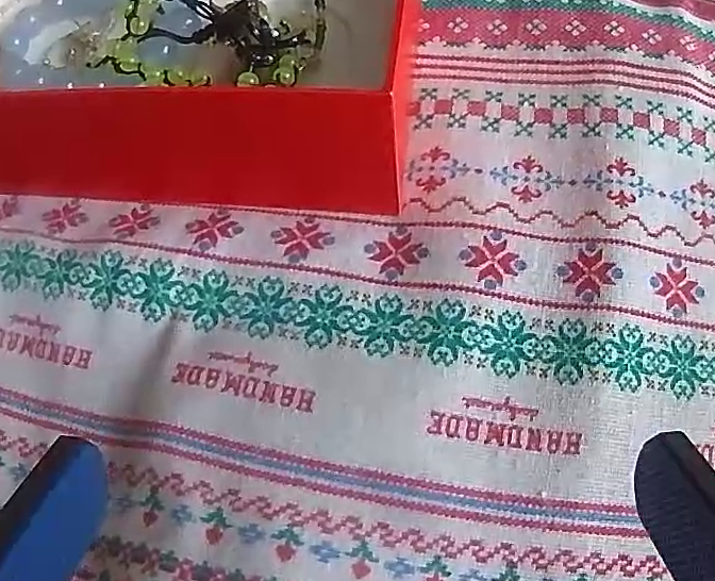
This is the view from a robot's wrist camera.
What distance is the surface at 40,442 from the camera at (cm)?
roughly 17.5 centimeters
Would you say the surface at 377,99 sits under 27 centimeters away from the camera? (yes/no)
yes
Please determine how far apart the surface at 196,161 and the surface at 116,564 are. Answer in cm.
roughly 11.6 centimeters
